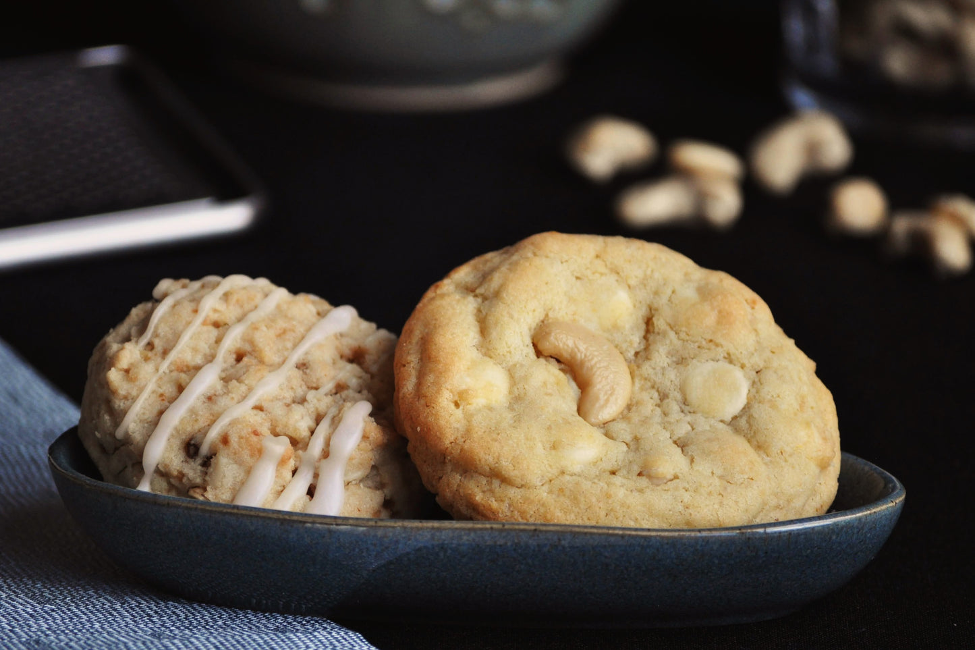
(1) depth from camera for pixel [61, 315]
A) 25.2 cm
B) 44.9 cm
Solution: B
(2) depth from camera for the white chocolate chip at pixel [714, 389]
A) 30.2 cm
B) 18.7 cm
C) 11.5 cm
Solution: A
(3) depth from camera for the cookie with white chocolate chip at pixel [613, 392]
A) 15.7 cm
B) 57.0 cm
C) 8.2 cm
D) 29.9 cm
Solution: D
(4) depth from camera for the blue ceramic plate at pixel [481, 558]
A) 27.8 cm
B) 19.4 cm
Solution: A
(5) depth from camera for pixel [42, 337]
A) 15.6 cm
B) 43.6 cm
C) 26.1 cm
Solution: B
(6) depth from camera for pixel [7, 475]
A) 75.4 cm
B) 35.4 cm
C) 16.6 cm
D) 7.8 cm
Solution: B
